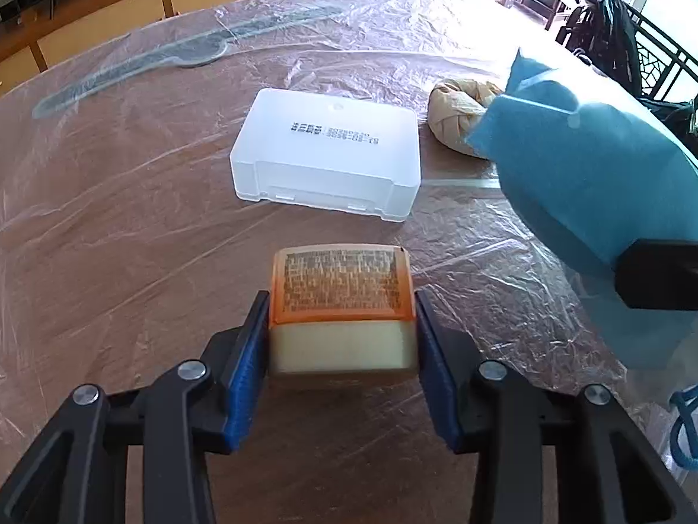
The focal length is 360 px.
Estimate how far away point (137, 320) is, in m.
0.124
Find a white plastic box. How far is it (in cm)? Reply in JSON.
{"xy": [328, 152], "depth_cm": 15.0}
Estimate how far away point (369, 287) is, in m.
0.098
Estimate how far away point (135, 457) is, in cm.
9.7
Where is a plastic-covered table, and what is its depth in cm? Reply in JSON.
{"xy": [46, 244], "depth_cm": 13.6}
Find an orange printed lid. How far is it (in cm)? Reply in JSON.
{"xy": [341, 297], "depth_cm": 9.5}
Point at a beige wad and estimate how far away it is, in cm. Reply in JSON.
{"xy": [458, 113], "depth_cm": 17.4}
